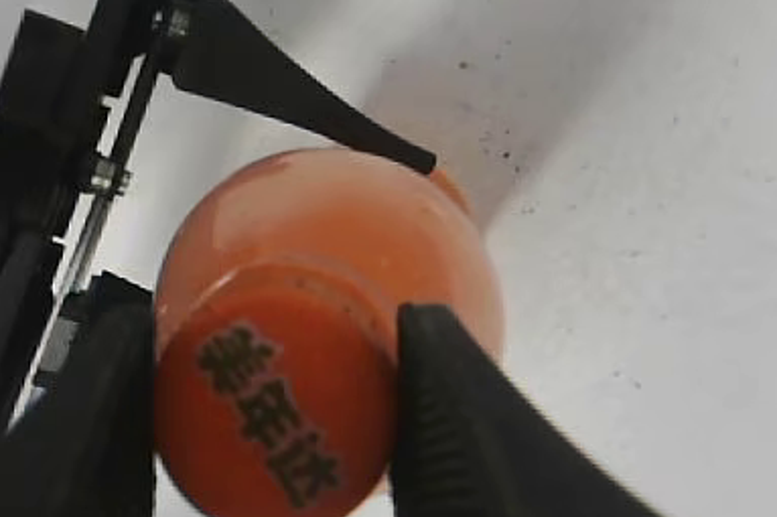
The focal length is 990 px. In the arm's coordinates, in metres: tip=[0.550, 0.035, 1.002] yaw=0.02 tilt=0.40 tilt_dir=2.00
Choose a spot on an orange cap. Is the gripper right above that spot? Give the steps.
Orange cap: pixel (280, 416)
Going straight down, the gripper lands at: (279, 386)
Offset right in the image ≈ 0.001 m
Offset up in the image ≈ -0.001 m
Image right, in the arm's axes = (cos(yaw), sin(yaw)) = (cos(0.02), sin(0.02)) = (1.000, 0.020)
Image up, in the arm's axes = (-sin(yaw), cos(yaw)) = (-0.020, 1.000)
Move = offset right × image right + offset up × image up = 0.001 × (1.000, 0.020) + (-0.001) × (-0.020, 1.000) = (0.001, -0.001) m
Goal = tip + move = (0.550, 0.035) + (0.001, -0.001) = (0.551, 0.034) m
Distance to move = √(0.001² + (-0.001)²) = 0.001 m
Lined up (within 0.02 m)? 0.001 < 0.02, so yes
